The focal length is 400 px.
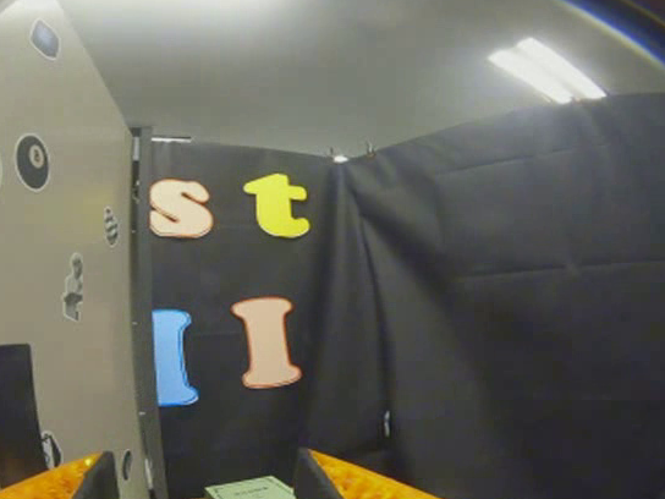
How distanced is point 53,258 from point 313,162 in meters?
1.19

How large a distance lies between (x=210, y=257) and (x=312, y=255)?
1.031ft

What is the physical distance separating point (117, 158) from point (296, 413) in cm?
91.1

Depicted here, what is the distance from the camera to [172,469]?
798 mm

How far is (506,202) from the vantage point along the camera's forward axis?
0.96m

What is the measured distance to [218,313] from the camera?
991 millimetres

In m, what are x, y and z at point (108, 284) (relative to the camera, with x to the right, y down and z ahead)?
(-0.201, 0.029, 0.325)

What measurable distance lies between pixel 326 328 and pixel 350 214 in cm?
42.0

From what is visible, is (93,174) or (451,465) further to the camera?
(451,465)

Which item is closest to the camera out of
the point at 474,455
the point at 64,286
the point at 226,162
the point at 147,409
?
the point at 64,286

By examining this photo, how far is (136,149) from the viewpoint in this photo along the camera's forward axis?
44.8 centimetres

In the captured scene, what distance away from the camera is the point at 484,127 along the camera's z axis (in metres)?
1.03

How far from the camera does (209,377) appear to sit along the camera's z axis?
924 millimetres

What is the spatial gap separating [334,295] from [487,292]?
1.466 feet

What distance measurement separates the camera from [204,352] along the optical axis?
93.6cm

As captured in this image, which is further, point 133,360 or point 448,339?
point 448,339

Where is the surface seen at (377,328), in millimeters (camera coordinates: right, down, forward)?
(137, 251, 1172)

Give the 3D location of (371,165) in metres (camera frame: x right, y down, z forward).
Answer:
(0.138, -0.307, 1.284)

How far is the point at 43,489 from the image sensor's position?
0.259 feet

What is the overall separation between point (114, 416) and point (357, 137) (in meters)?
1.41

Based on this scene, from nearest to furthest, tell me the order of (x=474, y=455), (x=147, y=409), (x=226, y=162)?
(x=147, y=409) < (x=474, y=455) < (x=226, y=162)

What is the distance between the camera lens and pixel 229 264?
1056mm

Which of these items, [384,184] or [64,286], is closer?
[64,286]
